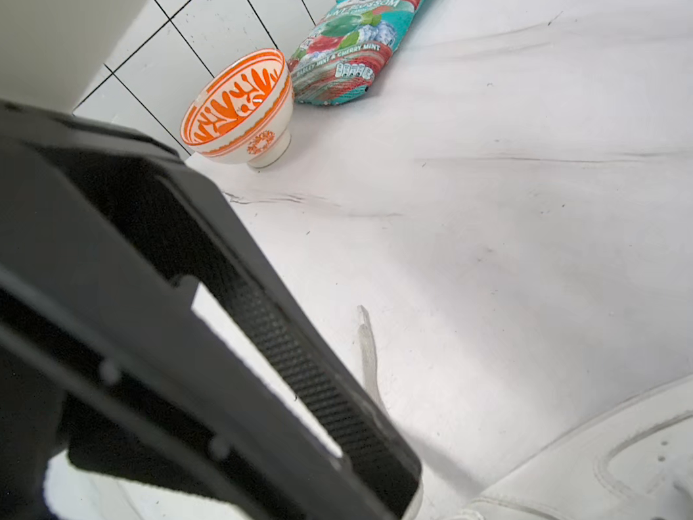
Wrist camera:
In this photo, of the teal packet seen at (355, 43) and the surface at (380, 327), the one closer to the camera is the surface at (380, 327).
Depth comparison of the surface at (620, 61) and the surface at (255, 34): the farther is the surface at (255, 34).
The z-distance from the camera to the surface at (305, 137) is 429 millimetres.
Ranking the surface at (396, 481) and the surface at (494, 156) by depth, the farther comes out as the surface at (494, 156).
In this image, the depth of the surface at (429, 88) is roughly 373 millimetres.
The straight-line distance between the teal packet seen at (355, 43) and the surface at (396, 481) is 407 millimetres.
